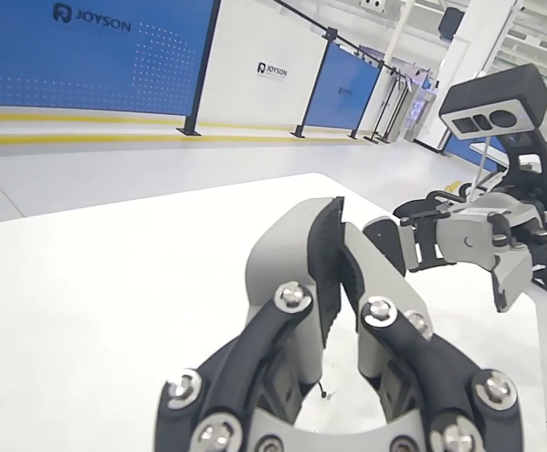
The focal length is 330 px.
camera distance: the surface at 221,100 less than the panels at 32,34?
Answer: No
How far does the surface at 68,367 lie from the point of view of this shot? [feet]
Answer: 0.9 ft
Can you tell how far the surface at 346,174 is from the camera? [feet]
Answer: 10.1 ft
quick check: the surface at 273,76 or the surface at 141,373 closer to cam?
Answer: The surface at 141,373
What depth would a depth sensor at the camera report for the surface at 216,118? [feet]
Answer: 9.5 ft
